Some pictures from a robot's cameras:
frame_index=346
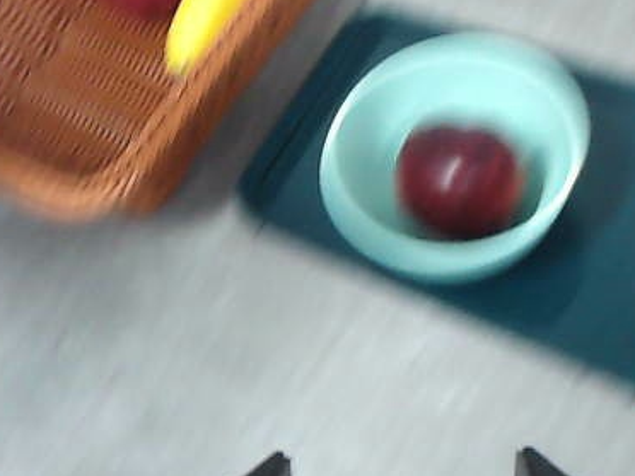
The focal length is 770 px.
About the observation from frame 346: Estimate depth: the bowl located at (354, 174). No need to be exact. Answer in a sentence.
I'd say 0.39 m.
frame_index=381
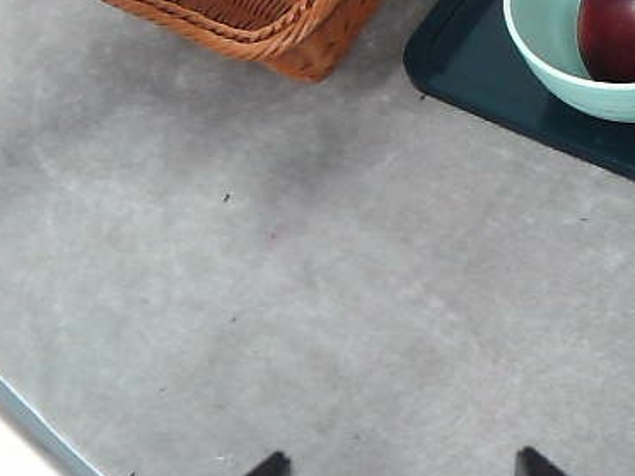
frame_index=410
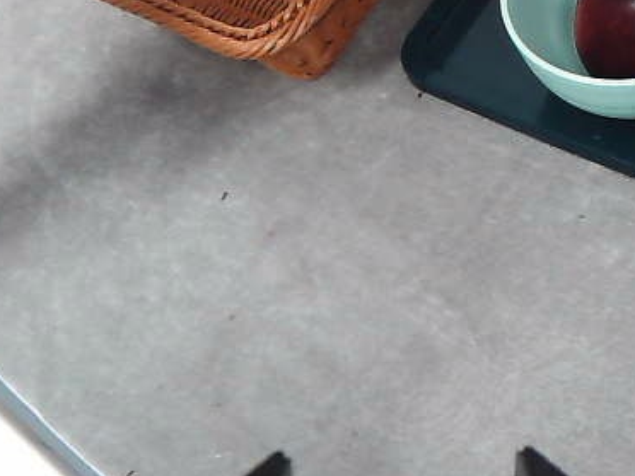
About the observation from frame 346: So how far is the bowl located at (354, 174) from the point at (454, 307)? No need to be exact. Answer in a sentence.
I get 0.08 m.
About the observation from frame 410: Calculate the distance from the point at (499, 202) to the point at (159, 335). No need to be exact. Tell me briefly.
Close to 0.19 m.
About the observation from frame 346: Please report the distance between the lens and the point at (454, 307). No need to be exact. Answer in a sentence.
It's roughly 0.37 m from the lens.
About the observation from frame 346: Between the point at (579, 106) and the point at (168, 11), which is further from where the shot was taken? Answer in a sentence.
That's the point at (168, 11).
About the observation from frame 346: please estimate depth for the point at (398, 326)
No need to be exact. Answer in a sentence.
The point at (398, 326) sits about 0.38 m away.
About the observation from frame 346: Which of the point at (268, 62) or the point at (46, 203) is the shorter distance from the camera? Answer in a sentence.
The point at (46, 203) is closer to the camera.
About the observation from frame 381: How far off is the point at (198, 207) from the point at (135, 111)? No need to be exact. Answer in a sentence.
It's about 0.10 m.
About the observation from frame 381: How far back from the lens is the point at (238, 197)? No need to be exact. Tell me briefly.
Maybe 0.44 m.
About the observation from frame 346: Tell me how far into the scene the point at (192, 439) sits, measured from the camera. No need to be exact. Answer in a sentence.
The camera is 0.38 m from the point at (192, 439).
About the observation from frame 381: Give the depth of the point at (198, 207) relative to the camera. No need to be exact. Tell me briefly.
Close to 0.45 m.
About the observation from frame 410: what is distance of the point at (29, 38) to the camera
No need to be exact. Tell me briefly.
0.59 m from the camera.
